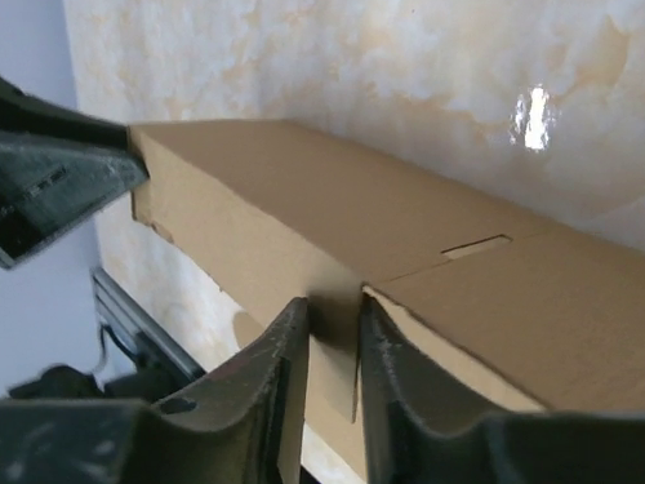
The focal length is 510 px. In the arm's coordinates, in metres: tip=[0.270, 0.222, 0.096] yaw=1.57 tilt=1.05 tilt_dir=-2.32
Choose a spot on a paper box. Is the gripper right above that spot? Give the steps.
Paper box: pixel (323, 195)
Spot straight below the gripper: (500, 259)
Offset right in the picture ≈ -0.028 m
Offset up in the picture ≈ 0.028 m
Picture right, in the arm's axes = (cos(yaw), sin(yaw)) = (cos(1.57), sin(1.57)) = (0.001, 1.000)
Picture up, in the arm's axes = (-sin(yaw), cos(yaw)) = (-1.000, 0.001)
Move = offset right × picture right + offset up × picture up = -0.028 × (0.001, 1.000) + 0.028 × (-1.000, 0.001) = (-0.028, -0.028) m
Target = tip + move = (0.270, 0.222) + (-0.028, -0.028) = (0.242, 0.194) m
Length of the move = √((-0.028)² + (-0.028)²) = 0.040 m
Lined up (within 0.02 m)? 0.040 ≥ 0.02, so no
